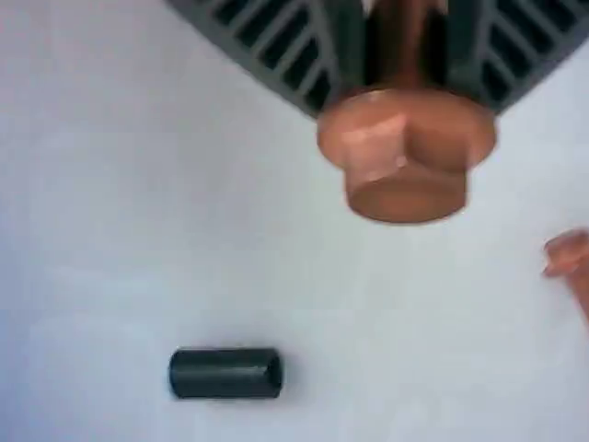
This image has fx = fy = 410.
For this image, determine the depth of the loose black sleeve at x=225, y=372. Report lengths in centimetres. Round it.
Depth: 25 cm.
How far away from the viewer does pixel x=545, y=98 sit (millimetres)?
The depth is 300 mm.
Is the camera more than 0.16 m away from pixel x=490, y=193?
yes
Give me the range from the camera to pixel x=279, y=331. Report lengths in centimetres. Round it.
That's 27 cm.
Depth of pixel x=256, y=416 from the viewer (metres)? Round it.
That's 0.26 m.
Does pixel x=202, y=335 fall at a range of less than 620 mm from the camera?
yes
